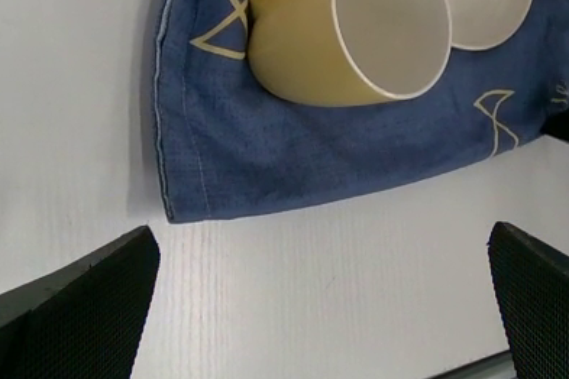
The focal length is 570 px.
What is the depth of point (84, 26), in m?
0.285
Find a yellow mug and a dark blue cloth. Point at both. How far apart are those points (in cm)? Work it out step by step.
Yellow mug: at (388, 45), depth ≈ 31.0 cm
Dark blue cloth: at (243, 151), depth ≈ 32.5 cm
Offset in the image plane ≈ 10.0 cm
Depth offset = 32.5 - 31.0 = 1.5 cm
Distance = √(offset in the image plane² + depth offset²) = √(10.0² + 1.5²) = 10.1 cm
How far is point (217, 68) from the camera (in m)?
0.315
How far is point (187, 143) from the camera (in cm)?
30.5
